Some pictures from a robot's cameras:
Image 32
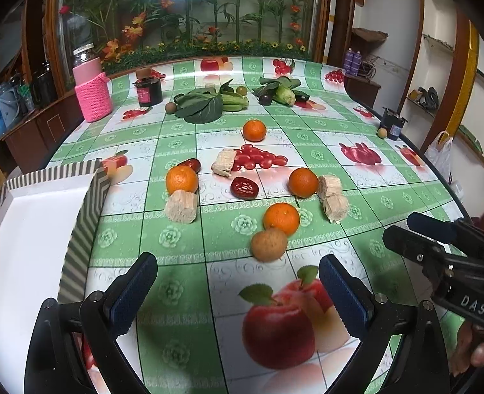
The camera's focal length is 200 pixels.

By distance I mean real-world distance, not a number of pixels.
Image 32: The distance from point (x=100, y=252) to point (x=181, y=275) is 86 mm.
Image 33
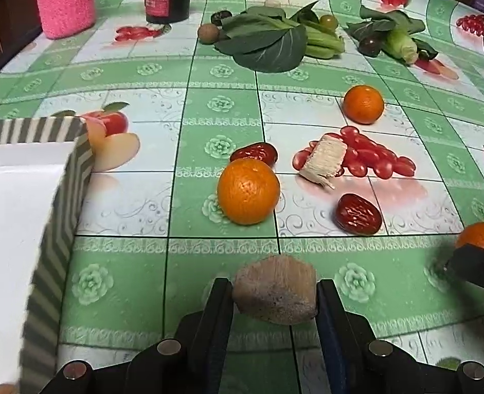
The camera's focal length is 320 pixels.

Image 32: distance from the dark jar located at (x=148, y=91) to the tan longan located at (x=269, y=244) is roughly 397 mm
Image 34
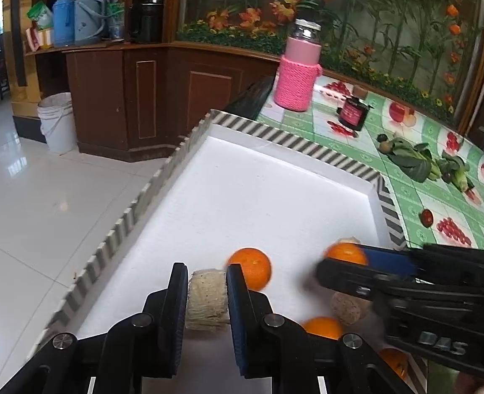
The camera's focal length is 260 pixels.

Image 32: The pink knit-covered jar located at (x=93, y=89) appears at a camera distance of 284 mm.
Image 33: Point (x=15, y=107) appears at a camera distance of 233 mm.
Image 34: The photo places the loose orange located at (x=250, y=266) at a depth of 158 mm.
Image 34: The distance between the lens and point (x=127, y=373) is 50 mm.
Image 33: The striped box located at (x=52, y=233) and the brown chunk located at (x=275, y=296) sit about 102 mm from each other.
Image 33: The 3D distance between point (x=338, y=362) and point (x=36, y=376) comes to 112 mm.
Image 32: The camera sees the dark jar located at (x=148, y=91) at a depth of 346 mm.
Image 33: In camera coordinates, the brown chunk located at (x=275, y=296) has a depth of 105 mm.
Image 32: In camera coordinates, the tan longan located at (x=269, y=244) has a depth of 143 mm.
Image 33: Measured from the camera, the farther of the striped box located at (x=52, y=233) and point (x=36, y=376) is the striped box located at (x=52, y=233).
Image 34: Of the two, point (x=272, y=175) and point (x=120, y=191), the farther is point (x=120, y=191).
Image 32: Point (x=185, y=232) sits 170 mm from the camera.
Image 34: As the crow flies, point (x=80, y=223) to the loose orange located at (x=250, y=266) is 1202 mm.
